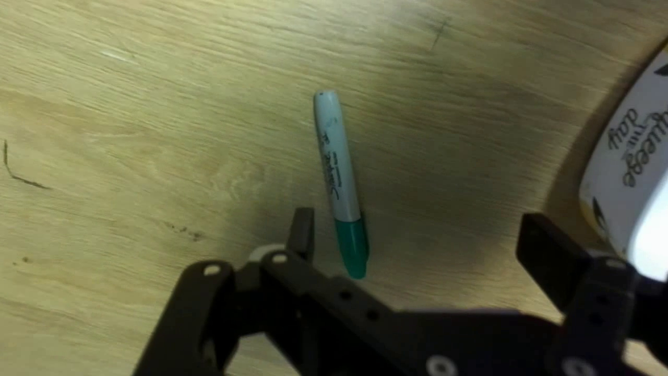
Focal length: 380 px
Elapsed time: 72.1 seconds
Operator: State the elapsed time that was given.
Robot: 72.1 seconds
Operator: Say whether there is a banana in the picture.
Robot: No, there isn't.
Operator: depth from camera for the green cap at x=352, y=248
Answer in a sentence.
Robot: The camera is separated from the green cap at x=352, y=248 by 270 mm.
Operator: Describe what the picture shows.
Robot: A grey marker with a green cap lies on a wooden surface near a black gripper, with a white object bearing printed lettering at the right edge.
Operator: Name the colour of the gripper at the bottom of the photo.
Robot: Black
